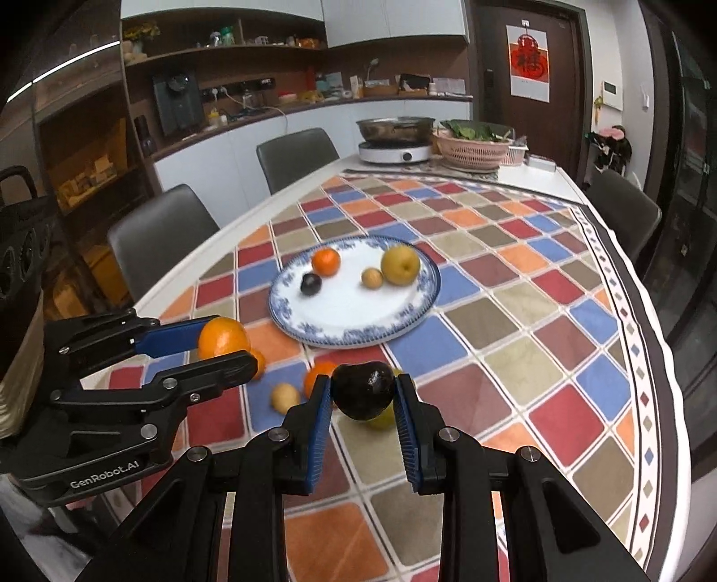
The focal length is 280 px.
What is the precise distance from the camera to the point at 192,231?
793 millimetres

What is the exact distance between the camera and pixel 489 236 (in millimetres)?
422

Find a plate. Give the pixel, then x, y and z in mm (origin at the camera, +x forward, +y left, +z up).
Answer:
(287, 309), at (325, 91, -1)

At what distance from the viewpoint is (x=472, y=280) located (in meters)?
0.34

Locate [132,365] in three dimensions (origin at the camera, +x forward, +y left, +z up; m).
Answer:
(0.287, 0.329, -0.081)

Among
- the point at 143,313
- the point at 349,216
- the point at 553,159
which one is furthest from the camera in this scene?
the point at 553,159

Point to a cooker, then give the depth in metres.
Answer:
(395, 155), 0.737 metres

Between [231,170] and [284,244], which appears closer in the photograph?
[284,244]

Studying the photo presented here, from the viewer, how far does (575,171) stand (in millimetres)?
1566

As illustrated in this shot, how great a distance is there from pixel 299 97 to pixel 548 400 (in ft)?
7.27

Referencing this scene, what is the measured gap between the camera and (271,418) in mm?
232

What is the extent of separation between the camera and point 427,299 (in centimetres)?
30.6

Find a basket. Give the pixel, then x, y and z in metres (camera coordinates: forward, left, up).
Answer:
(475, 150), at (0.618, -0.307, 0.430)

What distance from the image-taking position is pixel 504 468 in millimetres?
63

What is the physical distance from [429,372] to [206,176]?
1.16 meters

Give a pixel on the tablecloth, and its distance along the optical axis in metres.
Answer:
(516, 314), 0.292 metres

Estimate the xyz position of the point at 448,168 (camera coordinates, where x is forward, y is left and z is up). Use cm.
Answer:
(74.3, -26.5, 43.2)

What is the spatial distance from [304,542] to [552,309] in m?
0.36

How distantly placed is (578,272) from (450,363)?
0.29m

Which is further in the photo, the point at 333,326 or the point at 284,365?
the point at 333,326

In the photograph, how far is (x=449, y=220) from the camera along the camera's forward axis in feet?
1.55
